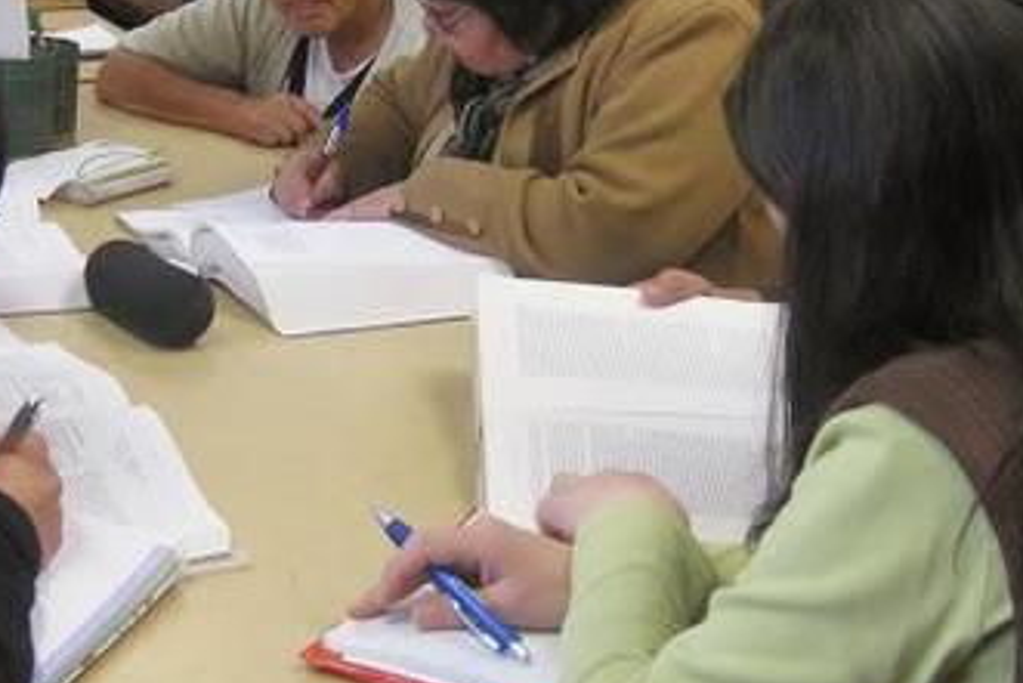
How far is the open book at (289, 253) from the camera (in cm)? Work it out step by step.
Edges: (119, 218), (475, 309)
Real size: about 37.1 cm
Apparent size = sqrt((475 - 119)^2 + (309 - 218)^2) = 367 px
Focal length: about 1950 px
Depth = focal length * real size / apparent size = 1950 * 37.1 / 367 = 197.1 cm
